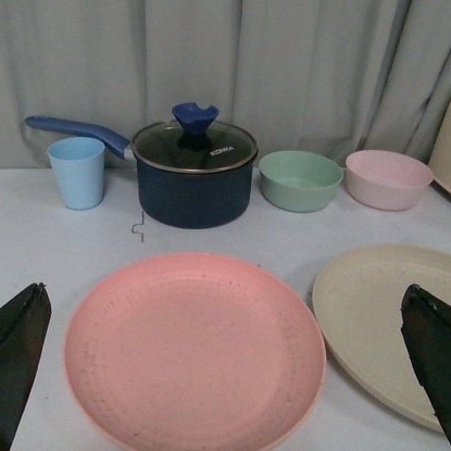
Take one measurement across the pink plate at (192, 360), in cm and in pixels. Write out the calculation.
Actual span ≈ 22.5 cm
Opposite edges: (64, 352), (324, 352)
Span in pixels = 324 - 64 = 260 px
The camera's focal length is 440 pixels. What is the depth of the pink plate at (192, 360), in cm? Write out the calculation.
Distance = focal length · actual span / span in pixels = 440 · 22.5 / 260 = 38.1 cm
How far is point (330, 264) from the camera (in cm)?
47.1
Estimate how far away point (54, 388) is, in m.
0.373
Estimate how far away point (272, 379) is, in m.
0.378
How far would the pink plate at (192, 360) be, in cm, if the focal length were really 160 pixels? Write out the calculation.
Distance = focal length · actual span / span in pixels = 160 · 22.5 / 260 = 13.8 cm
